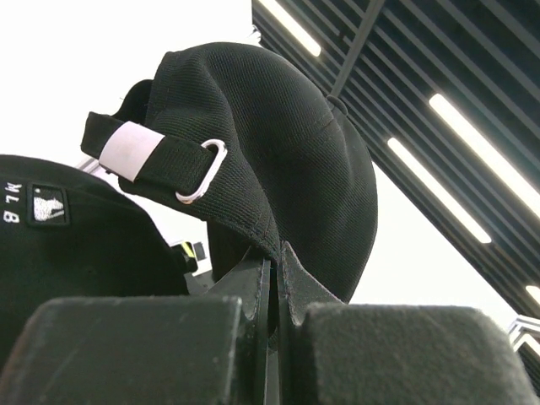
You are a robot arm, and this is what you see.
the surface at (330, 74) distance to camera = 112 inches
the surface at (129, 275) depth from viewpoint = 7 inches
farther from camera (the surface at (190, 174) vs the surface at (24, 99)) = the surface at (24, 99)
estimated depth of the surface at (323, 214) = 6 inches
the surface at (210, 120) camera range = 5 inches
